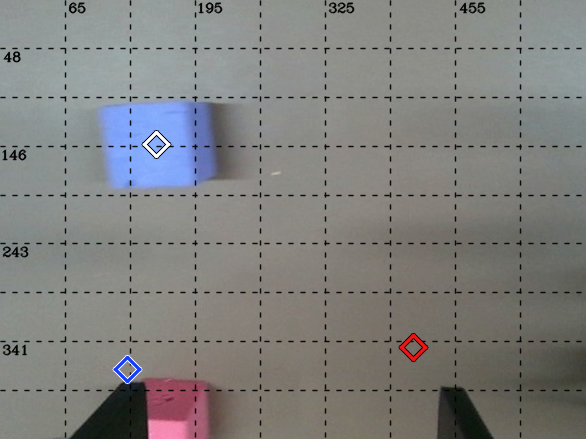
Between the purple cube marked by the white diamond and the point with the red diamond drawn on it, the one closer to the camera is the purple cube marked by the white diamond.
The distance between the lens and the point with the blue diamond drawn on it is 46.7 cm.
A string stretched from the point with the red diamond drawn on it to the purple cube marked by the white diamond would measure 27.3 cm.
